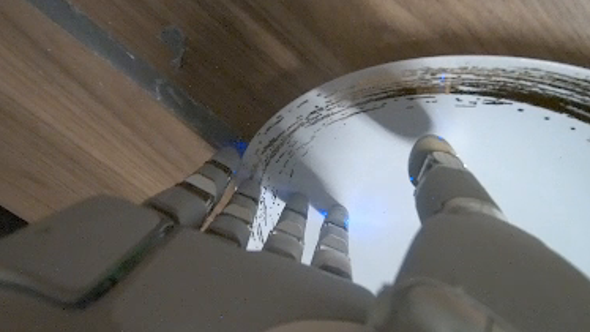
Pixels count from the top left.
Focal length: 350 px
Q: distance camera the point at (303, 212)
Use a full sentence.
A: The point at (303, 212) has a depth from the camera of 161 mm.
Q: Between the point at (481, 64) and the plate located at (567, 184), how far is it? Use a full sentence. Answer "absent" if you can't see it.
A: The estimated distance from the point at (481, 64) to the plate located at (567, 184) is 64 mm.
